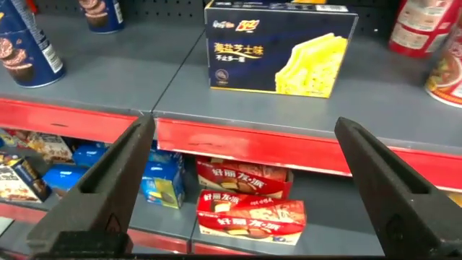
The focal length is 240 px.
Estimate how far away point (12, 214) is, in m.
0.673
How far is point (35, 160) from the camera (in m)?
0.724
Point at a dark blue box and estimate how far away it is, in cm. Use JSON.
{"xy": [278, 50], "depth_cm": 29.2}
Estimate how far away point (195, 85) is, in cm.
33.8
